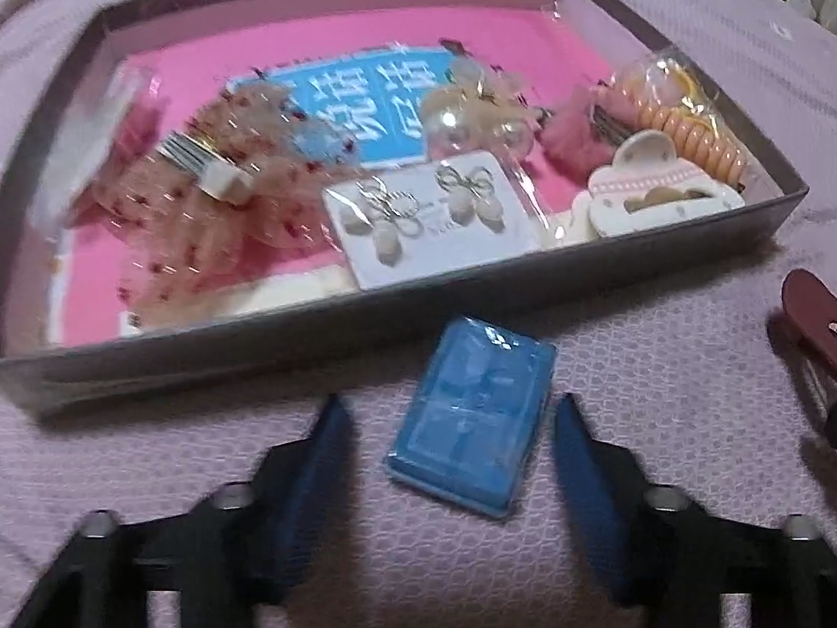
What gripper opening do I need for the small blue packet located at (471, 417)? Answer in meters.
0.031 m
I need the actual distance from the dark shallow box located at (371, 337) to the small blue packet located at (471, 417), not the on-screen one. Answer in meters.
0.034 m
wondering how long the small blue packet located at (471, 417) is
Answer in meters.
0.045 m
